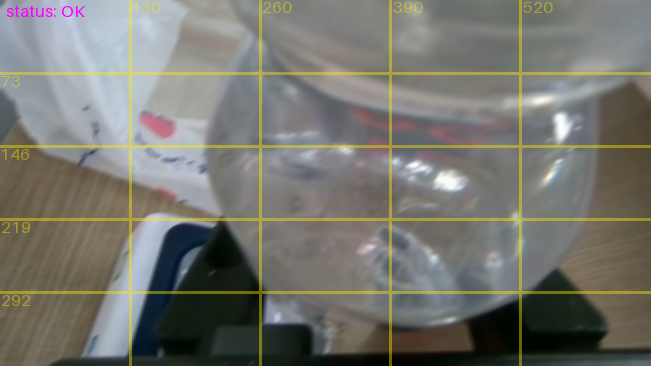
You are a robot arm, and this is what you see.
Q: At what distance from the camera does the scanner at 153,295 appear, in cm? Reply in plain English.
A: About 16.5 centimeters from the camera.
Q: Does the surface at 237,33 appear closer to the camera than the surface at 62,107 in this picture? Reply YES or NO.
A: NO
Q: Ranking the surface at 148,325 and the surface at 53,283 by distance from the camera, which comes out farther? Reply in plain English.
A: The surface at 53,283 is the more distant one.
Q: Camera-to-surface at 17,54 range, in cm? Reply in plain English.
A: Looks like 21.4 centimeters.
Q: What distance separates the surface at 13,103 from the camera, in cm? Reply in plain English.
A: The depth is 21.3 centimeters.
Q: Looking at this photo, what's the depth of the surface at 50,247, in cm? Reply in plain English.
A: Maybe 19.6 centimeters.
